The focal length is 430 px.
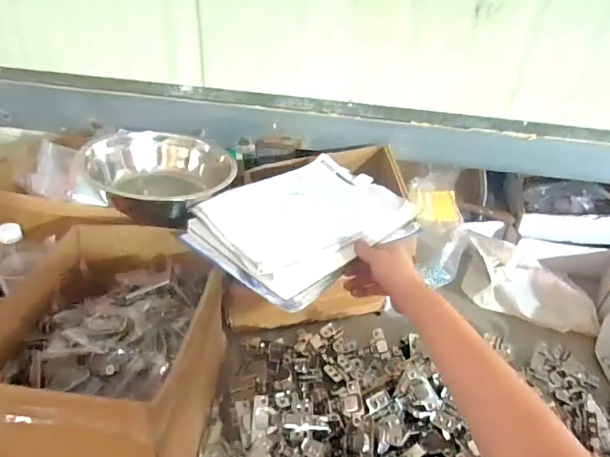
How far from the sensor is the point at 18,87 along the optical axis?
2.928 ft

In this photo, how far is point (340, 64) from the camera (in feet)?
2.625

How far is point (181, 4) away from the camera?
771 mm

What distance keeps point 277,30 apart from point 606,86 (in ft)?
2.156

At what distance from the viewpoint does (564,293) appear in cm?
89.6

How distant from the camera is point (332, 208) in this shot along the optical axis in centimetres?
71.7

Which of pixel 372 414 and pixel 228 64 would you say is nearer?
pixel 372 414

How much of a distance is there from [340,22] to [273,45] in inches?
5.22

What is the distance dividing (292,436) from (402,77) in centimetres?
62.8

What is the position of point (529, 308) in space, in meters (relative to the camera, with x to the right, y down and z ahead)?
(0.445, 0.159, 0.846)

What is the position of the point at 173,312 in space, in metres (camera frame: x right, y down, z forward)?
(-0.171, 0.109, 0.553)

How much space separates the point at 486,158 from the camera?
1.096 m

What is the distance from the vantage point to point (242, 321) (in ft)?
2.504

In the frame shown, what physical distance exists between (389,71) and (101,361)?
0.655 m

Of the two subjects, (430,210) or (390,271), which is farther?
(430,210)

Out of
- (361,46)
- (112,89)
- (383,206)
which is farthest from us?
(112,89)

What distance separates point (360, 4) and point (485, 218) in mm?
561

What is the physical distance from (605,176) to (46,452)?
1.163 meters

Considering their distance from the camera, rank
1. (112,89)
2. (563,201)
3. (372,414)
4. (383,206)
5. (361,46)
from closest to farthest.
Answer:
(372,414)
(383,206)
(361,46)
(112,89)
(563,201)

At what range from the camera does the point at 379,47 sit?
2.508 ft

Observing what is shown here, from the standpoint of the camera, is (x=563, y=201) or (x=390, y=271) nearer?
(x=390, y=271)

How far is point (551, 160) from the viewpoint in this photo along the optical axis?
40.62 inches

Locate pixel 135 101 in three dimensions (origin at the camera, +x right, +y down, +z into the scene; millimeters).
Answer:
(-353, -265, 885)
